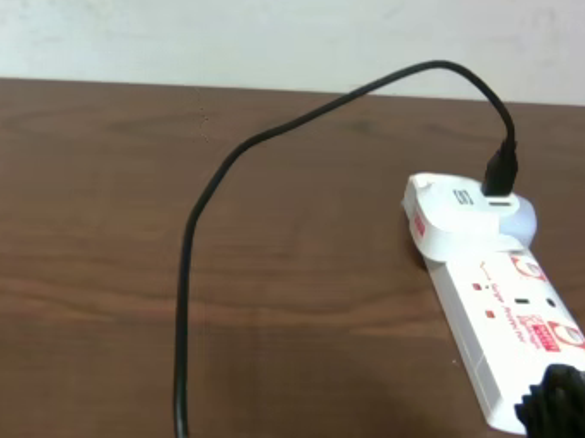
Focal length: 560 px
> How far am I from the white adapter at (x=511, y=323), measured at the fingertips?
about 9.3 in
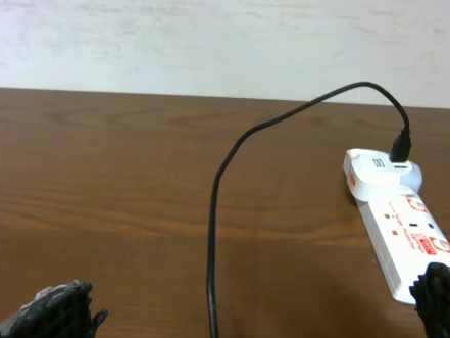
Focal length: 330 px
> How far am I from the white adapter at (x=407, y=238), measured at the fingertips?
about 9.4 in
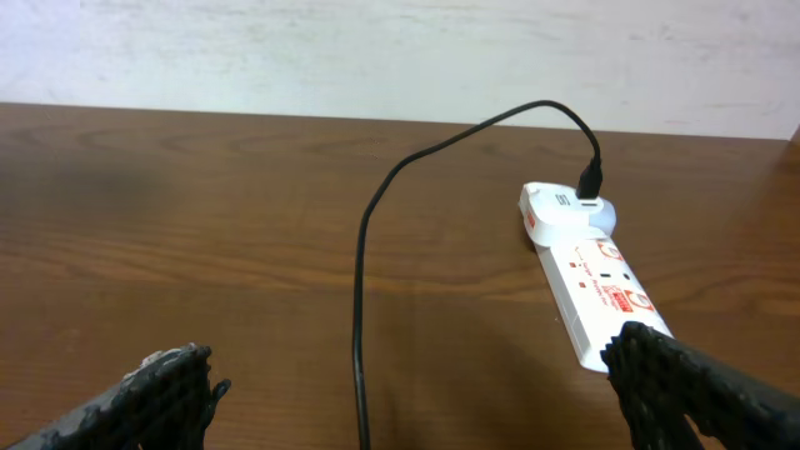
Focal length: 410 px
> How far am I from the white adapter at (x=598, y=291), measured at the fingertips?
about 9.4 in
